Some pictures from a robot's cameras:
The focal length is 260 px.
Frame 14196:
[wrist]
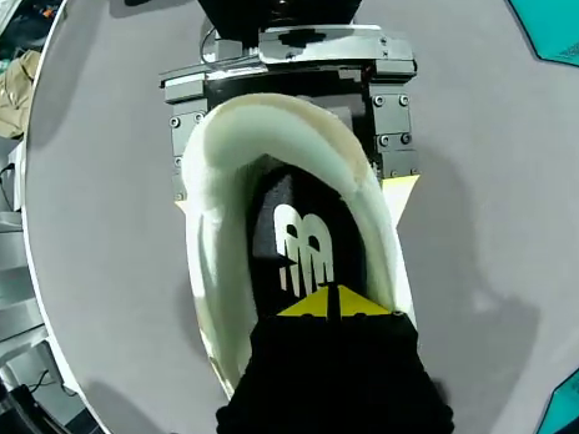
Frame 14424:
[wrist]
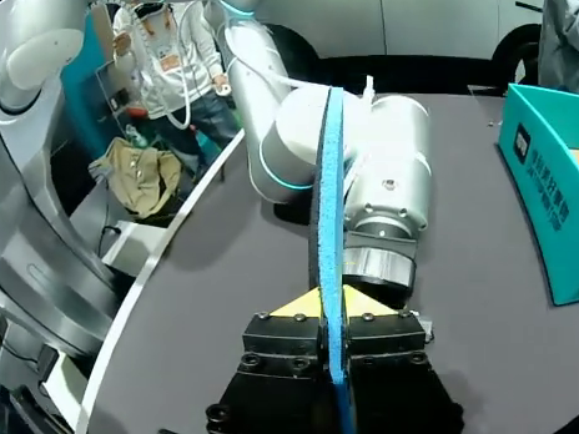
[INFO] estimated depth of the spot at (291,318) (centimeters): 9.4
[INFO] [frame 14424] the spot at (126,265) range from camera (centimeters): 80.1
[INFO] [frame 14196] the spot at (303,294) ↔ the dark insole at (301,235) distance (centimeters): 3.1
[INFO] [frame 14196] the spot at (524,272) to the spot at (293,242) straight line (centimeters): 19.2
